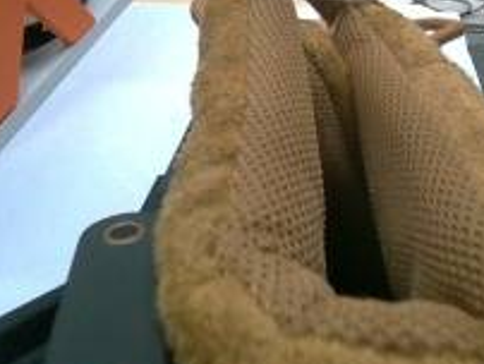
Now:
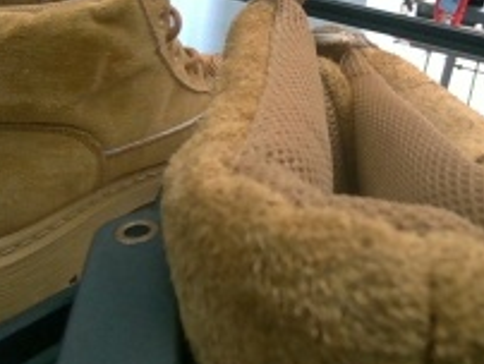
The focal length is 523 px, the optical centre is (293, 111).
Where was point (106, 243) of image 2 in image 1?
on the gripper
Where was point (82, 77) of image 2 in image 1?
out of view
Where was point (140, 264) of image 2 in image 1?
on the gripper
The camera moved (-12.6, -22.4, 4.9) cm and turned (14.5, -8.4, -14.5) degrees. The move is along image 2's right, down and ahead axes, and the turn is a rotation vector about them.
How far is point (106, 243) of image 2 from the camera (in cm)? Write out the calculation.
Match in image 1: it moves with the camera, so can't triangulate
Estimated depth: about 7.8 cm
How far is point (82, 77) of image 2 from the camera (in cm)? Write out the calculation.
Match in image 1: out of view, so can't triangulate
Estimated depth: about 19.9 cm
